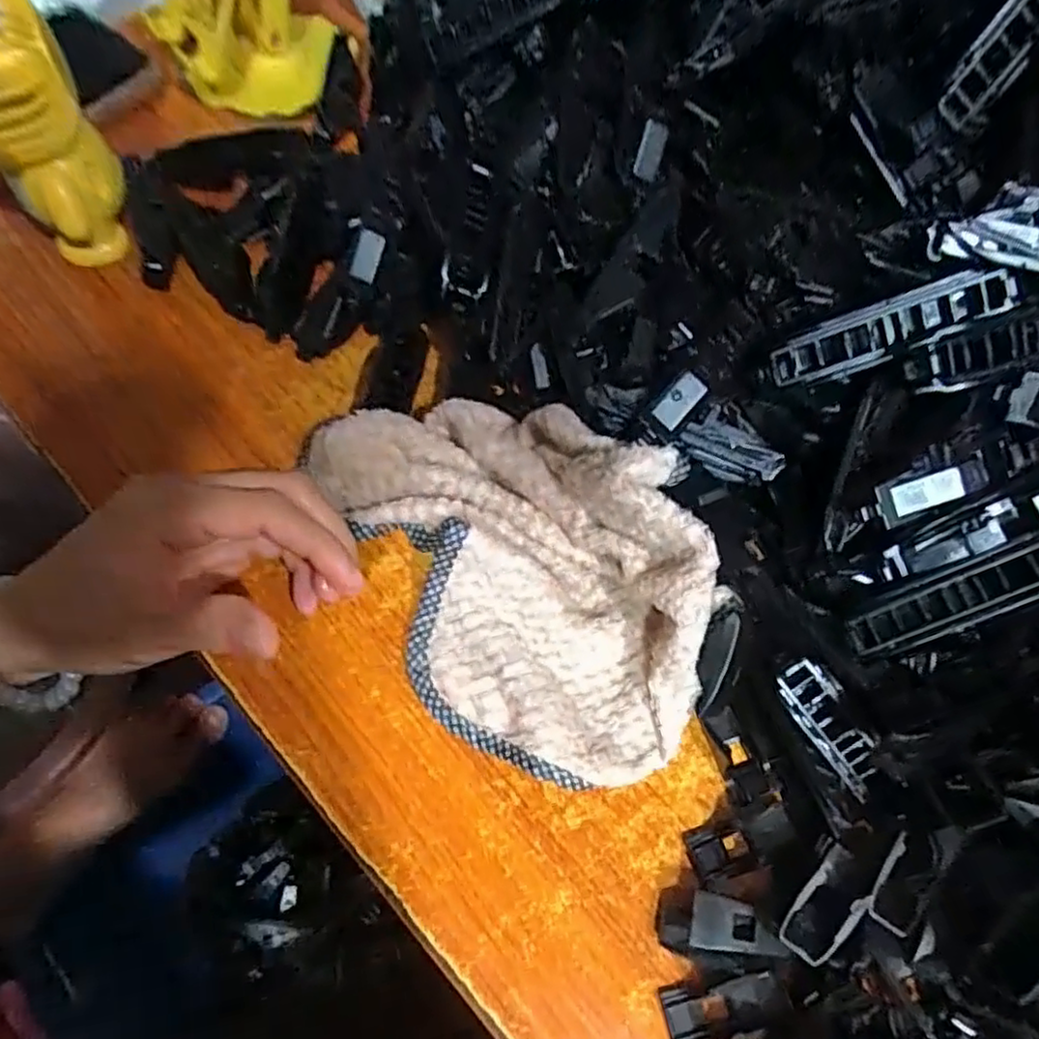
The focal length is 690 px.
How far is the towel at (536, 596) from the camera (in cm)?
26.3
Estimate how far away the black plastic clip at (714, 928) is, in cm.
23.3
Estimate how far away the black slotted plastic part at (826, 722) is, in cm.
25.2
